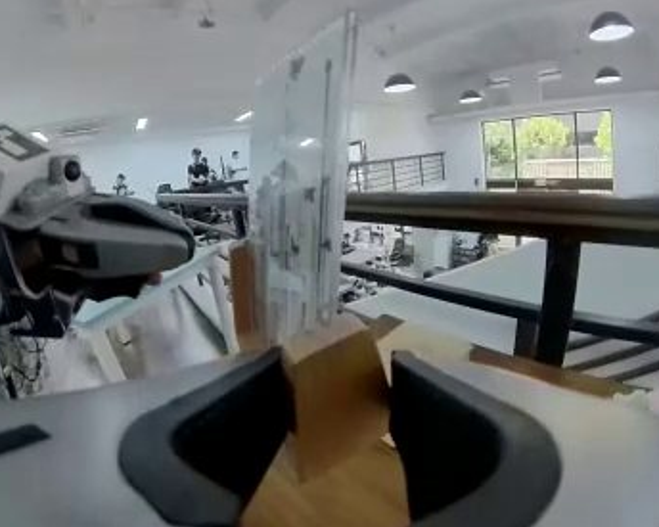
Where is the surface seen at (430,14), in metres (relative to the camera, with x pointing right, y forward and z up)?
(1.650, 3.492, 4.041)

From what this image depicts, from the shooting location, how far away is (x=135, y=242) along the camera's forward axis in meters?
0.177

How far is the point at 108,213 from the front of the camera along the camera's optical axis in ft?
0.668

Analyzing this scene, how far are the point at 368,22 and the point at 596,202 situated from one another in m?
5.093

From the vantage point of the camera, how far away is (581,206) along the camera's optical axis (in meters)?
0.364

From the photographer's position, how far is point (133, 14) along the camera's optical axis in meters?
2.509

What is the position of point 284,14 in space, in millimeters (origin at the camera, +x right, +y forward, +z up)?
(-782, 3498, 3860)

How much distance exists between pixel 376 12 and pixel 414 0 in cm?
68.8

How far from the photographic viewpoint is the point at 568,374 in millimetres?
403

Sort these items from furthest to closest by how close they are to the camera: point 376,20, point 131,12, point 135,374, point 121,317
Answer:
point 376,20, point 131,12, point 135,374, point 121,317

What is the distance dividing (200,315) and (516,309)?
7.985ft

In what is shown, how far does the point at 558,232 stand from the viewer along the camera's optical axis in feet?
1.328

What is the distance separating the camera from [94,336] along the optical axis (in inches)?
34.62

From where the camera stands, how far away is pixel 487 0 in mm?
2980

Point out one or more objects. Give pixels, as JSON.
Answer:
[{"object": "card stand", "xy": [305, 186]}]

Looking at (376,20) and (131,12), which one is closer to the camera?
(131,12)

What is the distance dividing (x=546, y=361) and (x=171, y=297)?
3.104 m

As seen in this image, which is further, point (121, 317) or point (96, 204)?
point (121, 317)
